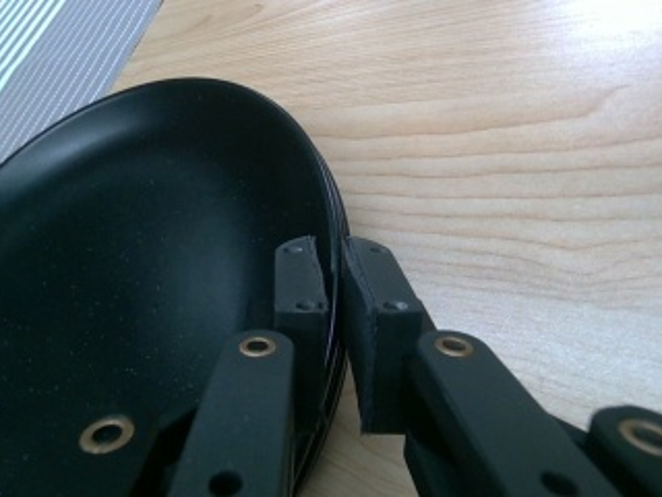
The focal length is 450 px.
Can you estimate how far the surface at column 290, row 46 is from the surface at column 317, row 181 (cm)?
16 centimeters
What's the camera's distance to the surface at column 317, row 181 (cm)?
12 centimeters
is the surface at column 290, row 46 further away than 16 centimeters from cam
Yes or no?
Yes
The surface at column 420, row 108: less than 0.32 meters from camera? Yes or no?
Yes
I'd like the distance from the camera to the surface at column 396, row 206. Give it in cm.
17 centimeters
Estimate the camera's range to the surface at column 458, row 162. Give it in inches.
7 inches
